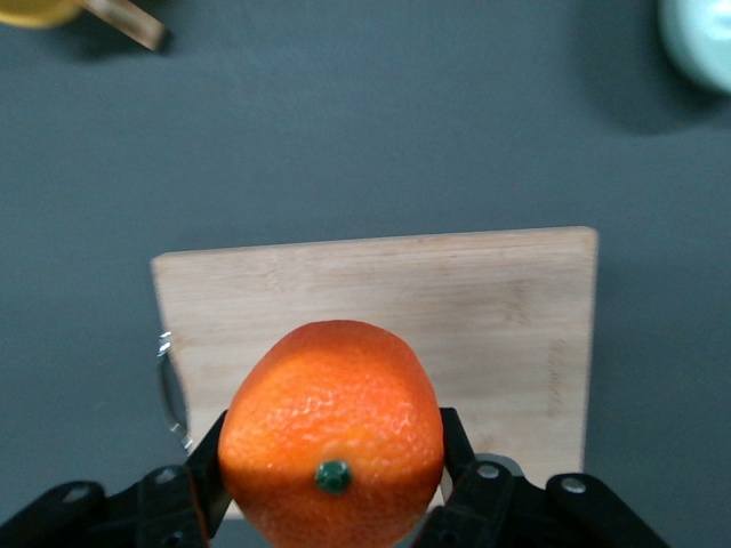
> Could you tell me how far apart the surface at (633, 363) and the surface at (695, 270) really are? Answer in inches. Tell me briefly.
approx 3.4 in
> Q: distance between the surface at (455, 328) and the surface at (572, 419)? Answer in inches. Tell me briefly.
Around 5.1 in, point to point.
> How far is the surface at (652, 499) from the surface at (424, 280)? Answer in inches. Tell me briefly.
My estimate is 11.6 in.
